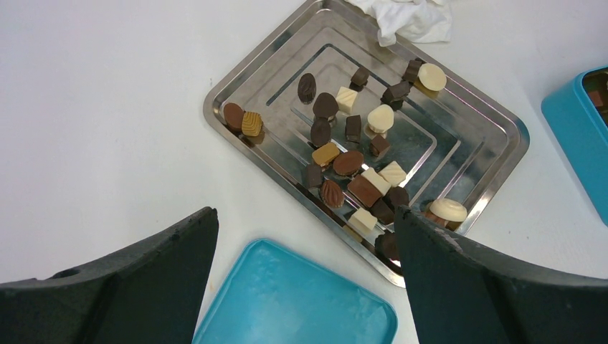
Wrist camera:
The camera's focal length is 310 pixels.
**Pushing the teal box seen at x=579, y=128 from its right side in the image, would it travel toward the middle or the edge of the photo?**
the middle

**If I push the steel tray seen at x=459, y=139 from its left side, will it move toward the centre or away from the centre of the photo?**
away from the centre

